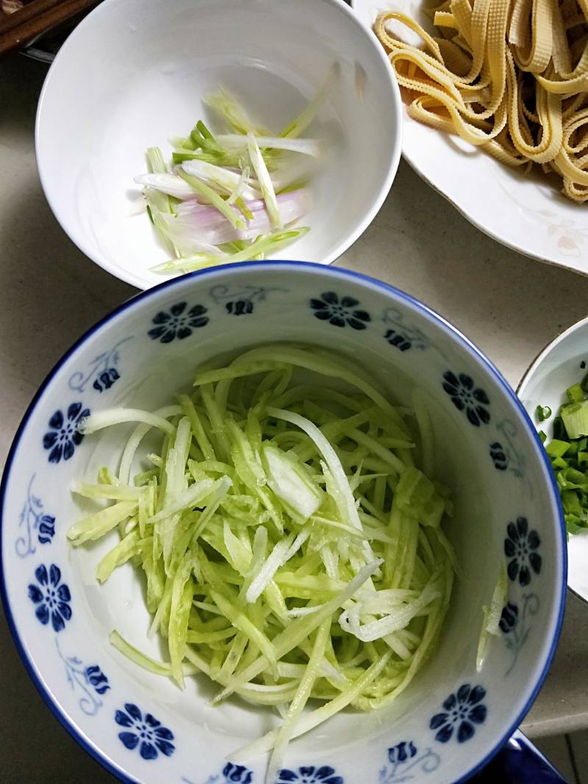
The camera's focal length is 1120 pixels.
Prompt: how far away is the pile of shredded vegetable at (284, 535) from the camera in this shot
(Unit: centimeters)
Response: 33.0 cm

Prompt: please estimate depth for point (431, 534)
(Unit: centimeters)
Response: 34.0 cm

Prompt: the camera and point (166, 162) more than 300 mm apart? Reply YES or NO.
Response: YES

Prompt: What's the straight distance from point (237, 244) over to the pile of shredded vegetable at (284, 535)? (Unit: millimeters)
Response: 114 mm

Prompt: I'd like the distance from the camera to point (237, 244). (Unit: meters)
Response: 0.392 m

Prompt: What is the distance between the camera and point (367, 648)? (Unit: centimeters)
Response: 32.6 cm

